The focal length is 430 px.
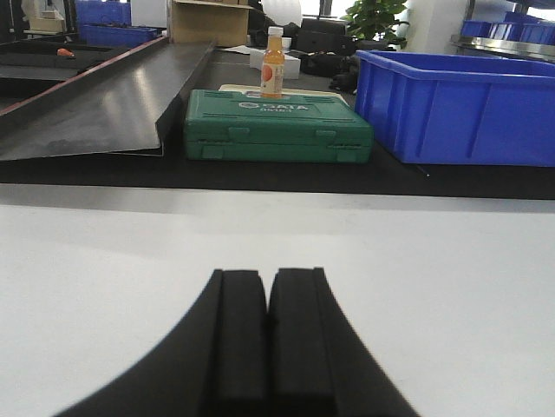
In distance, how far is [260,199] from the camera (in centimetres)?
71.3

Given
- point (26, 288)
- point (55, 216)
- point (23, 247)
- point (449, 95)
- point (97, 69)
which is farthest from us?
point (97, 69)

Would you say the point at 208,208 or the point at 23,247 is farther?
the point at 208,208

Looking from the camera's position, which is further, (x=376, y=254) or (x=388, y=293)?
(x=376, y=254)

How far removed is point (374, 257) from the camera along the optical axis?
22.48 inches

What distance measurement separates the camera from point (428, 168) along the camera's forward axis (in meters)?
0.809

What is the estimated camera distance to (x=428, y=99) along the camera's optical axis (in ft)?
2.487

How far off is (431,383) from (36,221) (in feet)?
1.719

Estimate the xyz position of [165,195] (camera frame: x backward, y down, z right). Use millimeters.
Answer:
(-699, 10, -168)

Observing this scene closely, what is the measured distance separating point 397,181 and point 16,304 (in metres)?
0.615

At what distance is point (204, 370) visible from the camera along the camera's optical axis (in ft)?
0.245

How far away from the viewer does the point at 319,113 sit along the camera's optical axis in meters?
0.829

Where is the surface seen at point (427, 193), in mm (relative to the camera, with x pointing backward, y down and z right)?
(-778, 8, 288)

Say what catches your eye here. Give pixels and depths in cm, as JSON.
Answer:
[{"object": "white table", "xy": [105, 261], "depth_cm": 51.5}]

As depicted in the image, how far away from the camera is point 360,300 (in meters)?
0.483

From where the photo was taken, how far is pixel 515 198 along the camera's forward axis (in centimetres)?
79.1

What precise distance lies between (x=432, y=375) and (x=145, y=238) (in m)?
0.375

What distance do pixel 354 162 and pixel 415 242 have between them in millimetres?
229
